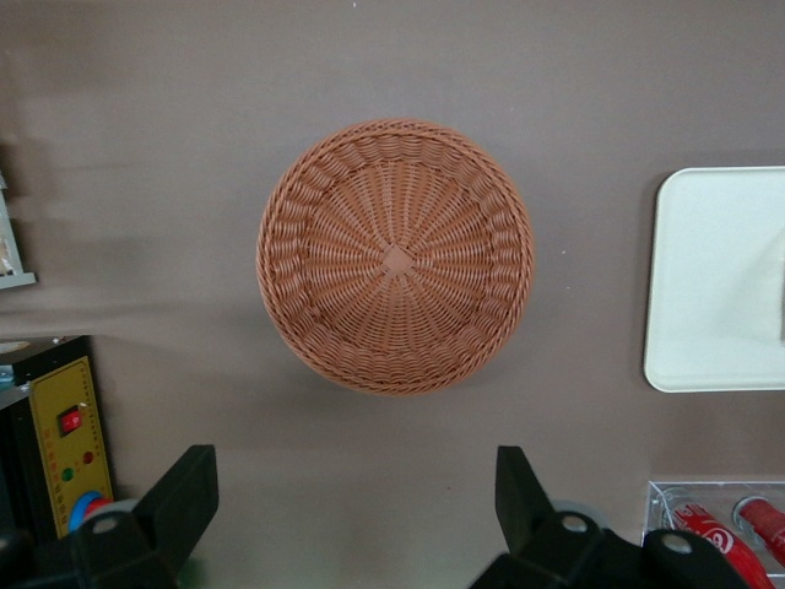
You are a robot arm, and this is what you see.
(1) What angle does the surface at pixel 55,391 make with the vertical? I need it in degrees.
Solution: 0°
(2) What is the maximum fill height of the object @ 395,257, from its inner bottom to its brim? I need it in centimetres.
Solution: 4 cm
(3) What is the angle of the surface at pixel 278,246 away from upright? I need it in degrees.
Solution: 32°
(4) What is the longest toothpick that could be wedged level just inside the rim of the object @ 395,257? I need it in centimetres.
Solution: 28 cm
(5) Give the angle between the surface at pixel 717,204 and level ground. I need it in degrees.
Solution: 1°
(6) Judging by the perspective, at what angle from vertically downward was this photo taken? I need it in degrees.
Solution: 10°
